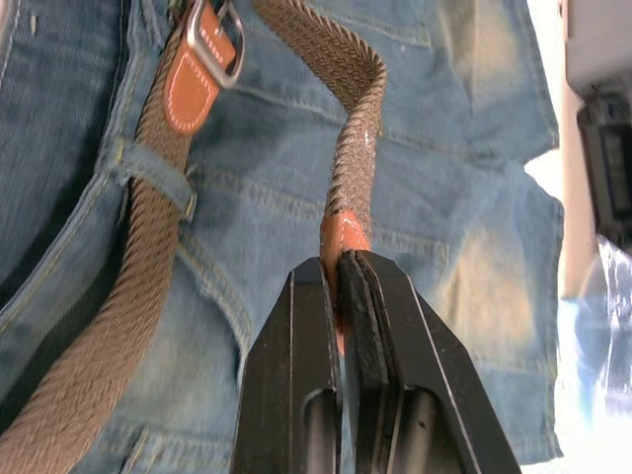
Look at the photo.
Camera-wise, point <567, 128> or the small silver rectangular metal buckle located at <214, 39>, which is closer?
The small silver rectangular metal buckle located at <214, 39>.

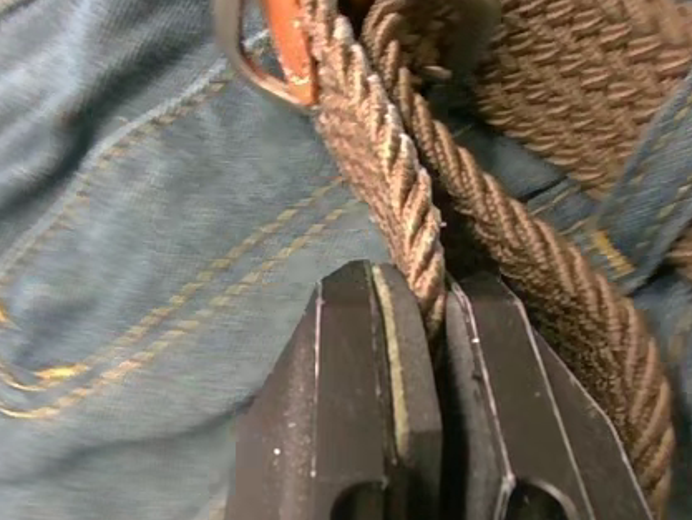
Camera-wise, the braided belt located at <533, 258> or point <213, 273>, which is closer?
The braided belt located at <533, 258>.

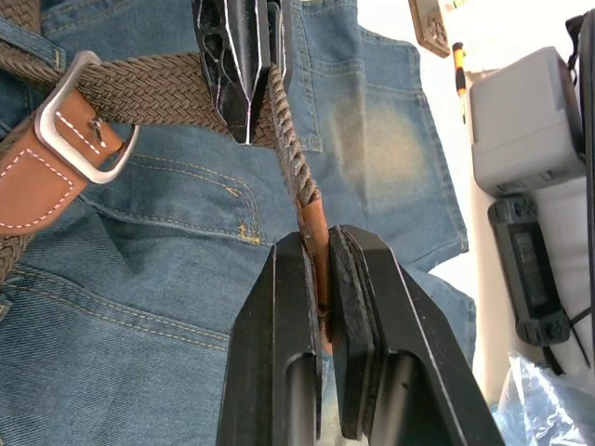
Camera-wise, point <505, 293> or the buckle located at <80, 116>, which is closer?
The buckle located at <80, 116>.

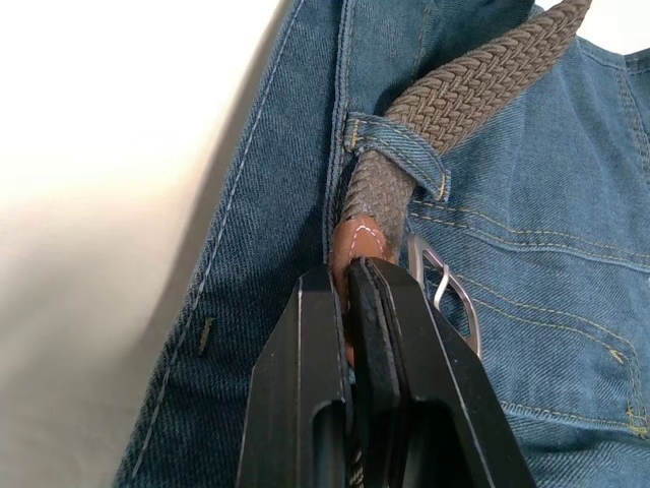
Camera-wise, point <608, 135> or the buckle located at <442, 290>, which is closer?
The buckle located at <442, 290>.

